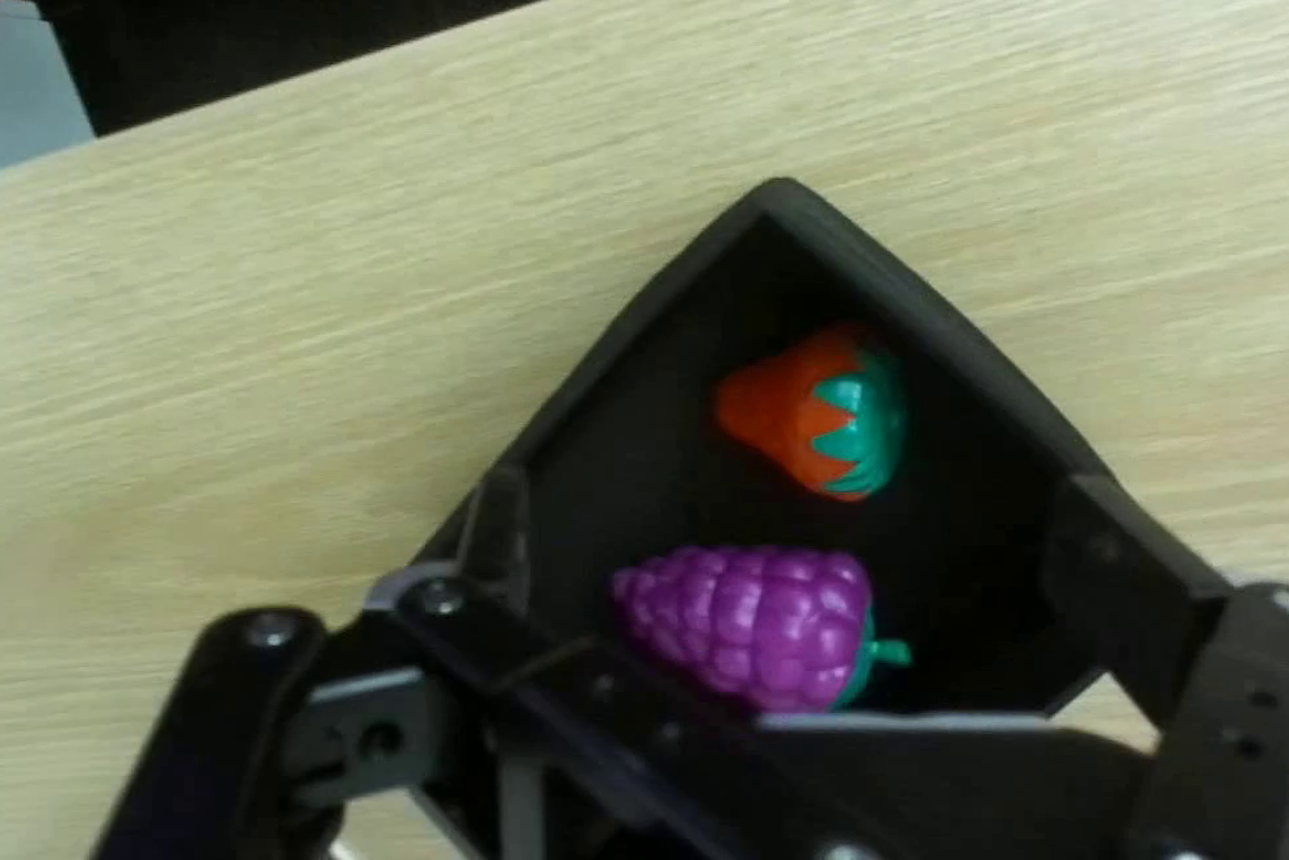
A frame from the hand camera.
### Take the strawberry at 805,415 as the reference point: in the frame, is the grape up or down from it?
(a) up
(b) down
b

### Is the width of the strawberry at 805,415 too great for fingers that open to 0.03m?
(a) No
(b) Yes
b

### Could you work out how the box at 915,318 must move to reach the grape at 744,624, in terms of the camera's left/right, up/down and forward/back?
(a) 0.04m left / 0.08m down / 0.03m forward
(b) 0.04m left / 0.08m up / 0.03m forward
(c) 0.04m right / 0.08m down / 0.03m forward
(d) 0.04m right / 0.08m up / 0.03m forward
a

